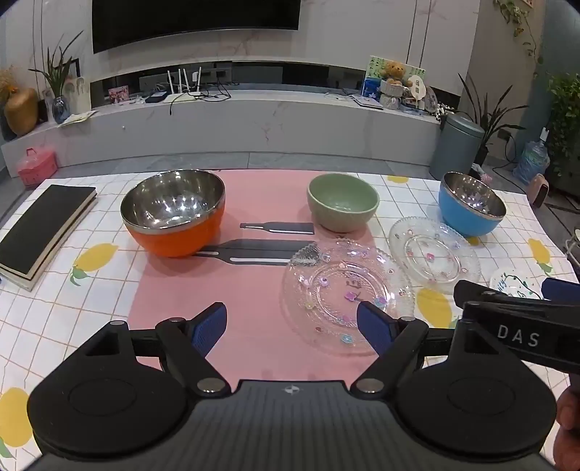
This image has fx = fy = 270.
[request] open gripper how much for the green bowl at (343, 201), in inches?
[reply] around 4 in
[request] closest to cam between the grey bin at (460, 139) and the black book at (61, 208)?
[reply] the black book
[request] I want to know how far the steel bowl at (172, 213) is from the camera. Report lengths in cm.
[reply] around 34 cm
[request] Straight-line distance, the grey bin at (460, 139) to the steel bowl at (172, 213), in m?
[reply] around 1.49 m
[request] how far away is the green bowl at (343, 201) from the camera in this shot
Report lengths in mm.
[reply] around 411 mm
